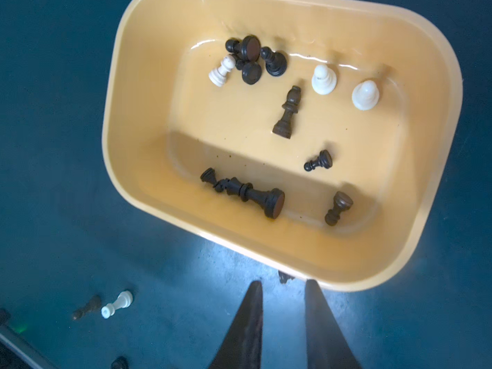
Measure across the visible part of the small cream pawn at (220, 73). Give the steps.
Physical size ≈ 2.8 cm
Endpoints: (212, 82), (234, 60)
Apparent size = √((234 - 212)² + (82 - 60)²) = 31 px
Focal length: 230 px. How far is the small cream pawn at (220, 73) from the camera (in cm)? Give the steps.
Depth = focal length · physical size / apparent size = 230 · 2.8 / 31 = 20.8 cm
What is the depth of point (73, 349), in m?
0.32
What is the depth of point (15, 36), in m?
0.32
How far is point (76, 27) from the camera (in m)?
0.29
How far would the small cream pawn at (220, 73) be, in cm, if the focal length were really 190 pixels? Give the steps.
Depth = focal length · physical size / apparent size = 190 · 2.8 / 31 = 17.2 cm
